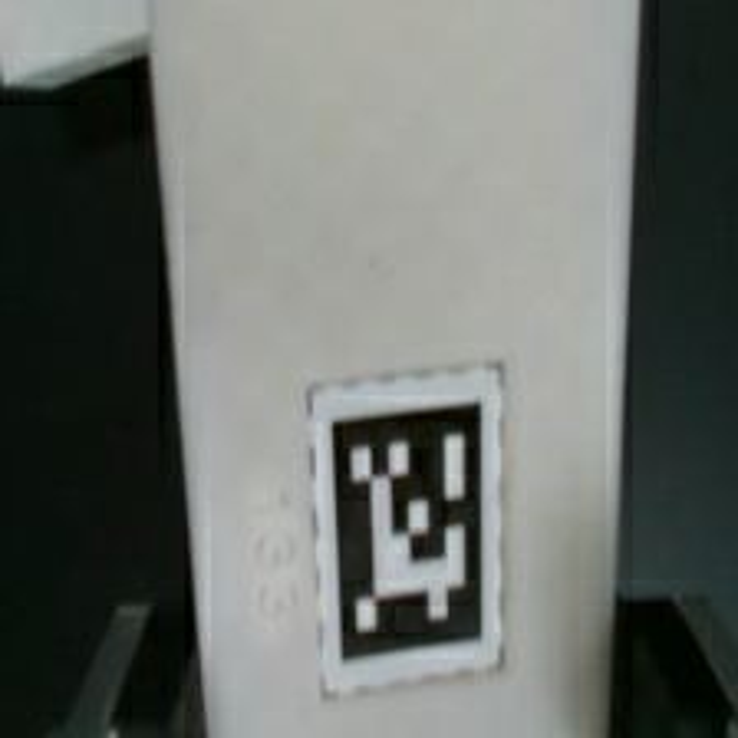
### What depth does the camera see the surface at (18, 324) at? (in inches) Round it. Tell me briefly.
The depth of the surface at (18, 324) is 9 in.

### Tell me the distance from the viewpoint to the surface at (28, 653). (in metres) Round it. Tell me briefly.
The camera is separated from the surface at (28, 653) by 0.26 m.

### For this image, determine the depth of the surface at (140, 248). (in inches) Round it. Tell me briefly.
The estimated depth of the surface at (140, 248) from the camera is 9 in.

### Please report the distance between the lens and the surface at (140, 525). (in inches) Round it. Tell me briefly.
In this image, the depth of the surface at (140, 525) is roughly 10 in.

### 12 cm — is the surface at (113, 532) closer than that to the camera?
no

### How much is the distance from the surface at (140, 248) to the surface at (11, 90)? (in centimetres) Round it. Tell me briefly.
The straight-line distance between the surface at (140, 248) and the surface at (11, 90) is 6 cm.

